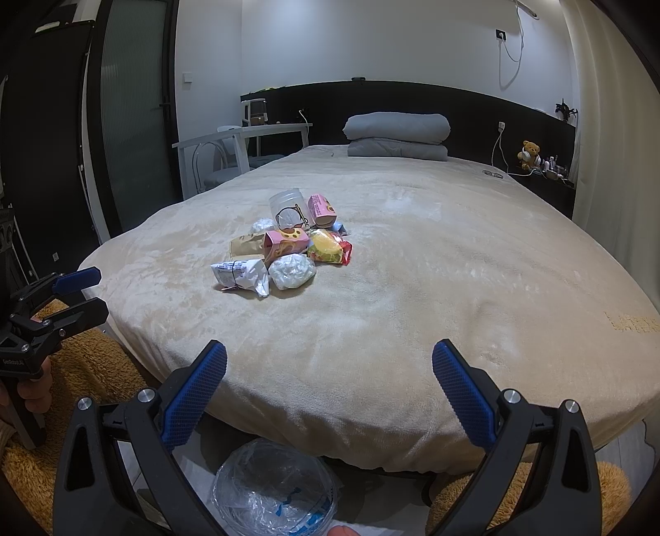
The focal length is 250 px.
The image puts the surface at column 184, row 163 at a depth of 53.8 inches.
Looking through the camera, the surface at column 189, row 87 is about 51.7 inches away.
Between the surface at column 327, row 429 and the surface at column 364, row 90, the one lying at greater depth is the surface at column 364, row 90.
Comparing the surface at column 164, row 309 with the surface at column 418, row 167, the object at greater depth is the surface at column 418, row 167.
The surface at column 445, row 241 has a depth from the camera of 17.0 inches.
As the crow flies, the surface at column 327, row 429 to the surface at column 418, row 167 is 47.8 inches.
